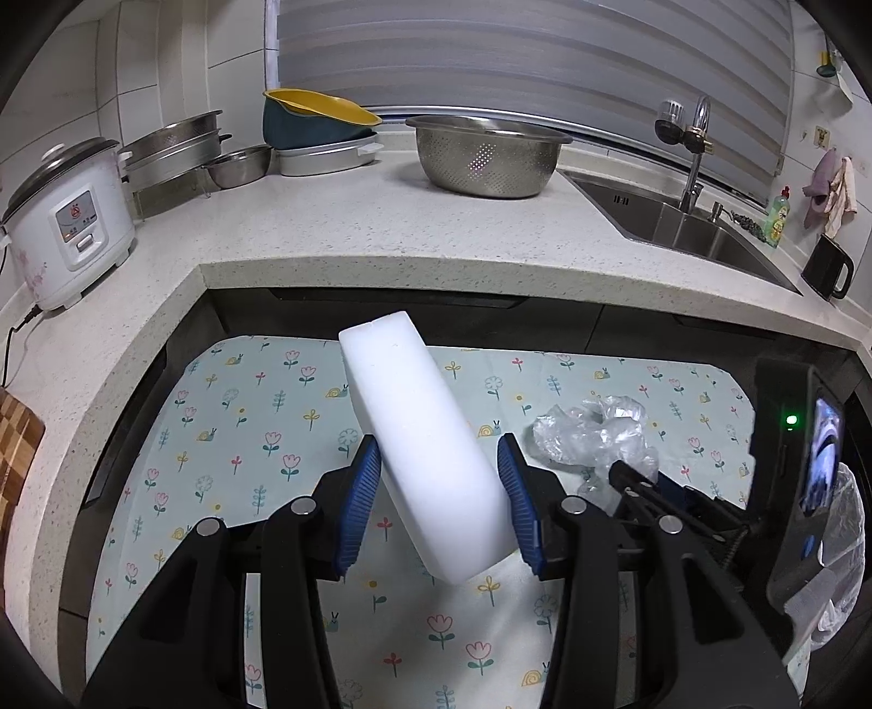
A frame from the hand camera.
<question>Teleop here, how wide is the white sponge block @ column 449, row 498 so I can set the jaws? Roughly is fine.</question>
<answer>about 3 centimetres</answer>
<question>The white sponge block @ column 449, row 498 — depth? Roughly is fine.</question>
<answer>about 10 centimetres</answer>
